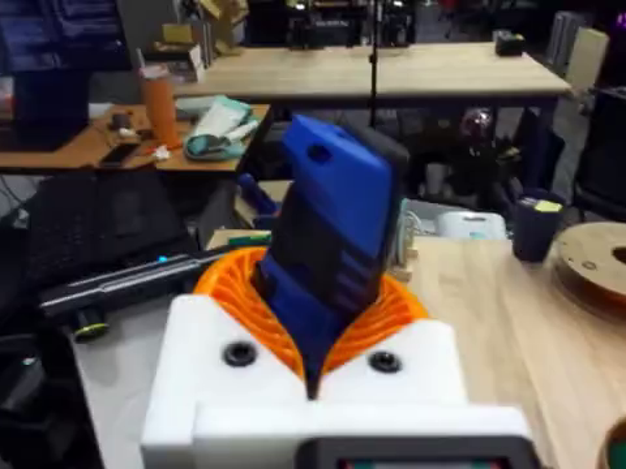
point column 120, row 73 vs point column 462, row 137 closest	point column 120, row 73
point column 307, row 21 vs point column 541, row 153 closest	point column 541, row 153
point column 581, row 168 vs point column 254, row 56 closest	point column 581, row 168
camera range to point column 433, row 69 (metres)	2.5
spatial distance point column 254, row 56 to point column 541, row 153 (metres)	1.8
Euclidean point column 581, row 168–point column 433, row 69 (metres)	1.0
